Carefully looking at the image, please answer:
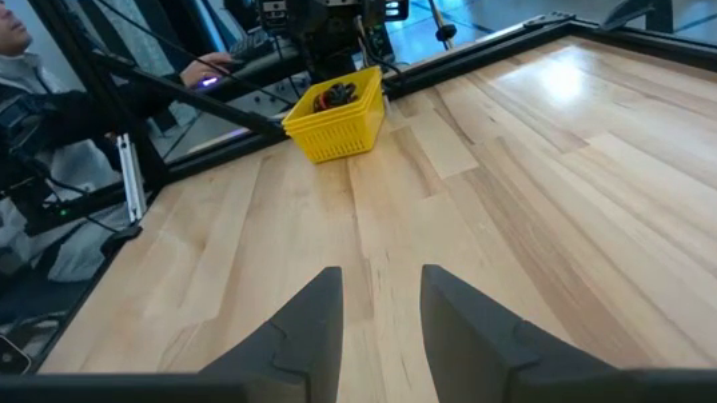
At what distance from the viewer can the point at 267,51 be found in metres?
1.237

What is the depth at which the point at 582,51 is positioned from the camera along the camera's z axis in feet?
2.018

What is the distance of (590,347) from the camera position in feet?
0.779

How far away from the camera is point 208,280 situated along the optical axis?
0.433m

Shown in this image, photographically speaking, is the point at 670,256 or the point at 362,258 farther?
the point at 362,258

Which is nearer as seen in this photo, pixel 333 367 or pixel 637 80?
pixel 333 367

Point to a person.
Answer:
[0,60]

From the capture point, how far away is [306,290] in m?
0.087

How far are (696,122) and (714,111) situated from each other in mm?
22

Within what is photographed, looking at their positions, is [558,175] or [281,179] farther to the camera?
[281,179]

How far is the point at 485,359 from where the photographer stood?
0.226 feet

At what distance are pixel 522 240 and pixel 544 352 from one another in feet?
0.924

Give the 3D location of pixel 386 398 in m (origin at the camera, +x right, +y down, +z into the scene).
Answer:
(0.016, 0.116, 0.253)

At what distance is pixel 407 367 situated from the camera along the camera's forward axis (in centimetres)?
26.6

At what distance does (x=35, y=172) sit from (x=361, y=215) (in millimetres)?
648

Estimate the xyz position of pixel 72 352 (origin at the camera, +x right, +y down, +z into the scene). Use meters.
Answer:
(-0.276, 0.147, 0.403)

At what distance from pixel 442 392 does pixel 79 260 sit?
0.658 m

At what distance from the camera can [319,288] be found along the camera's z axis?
8.8 centimetres
